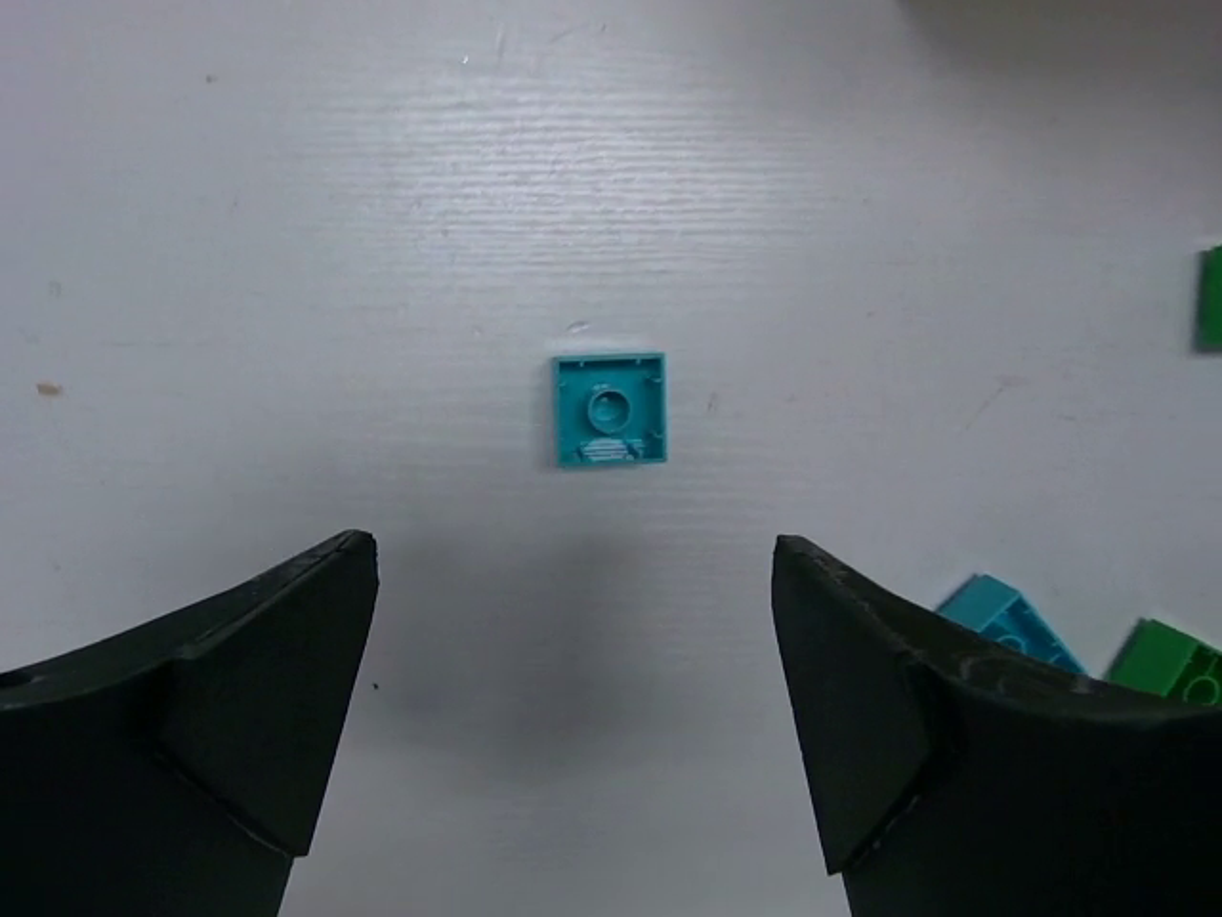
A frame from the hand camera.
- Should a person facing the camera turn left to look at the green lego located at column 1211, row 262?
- yes
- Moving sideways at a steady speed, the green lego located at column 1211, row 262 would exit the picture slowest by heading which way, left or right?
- left
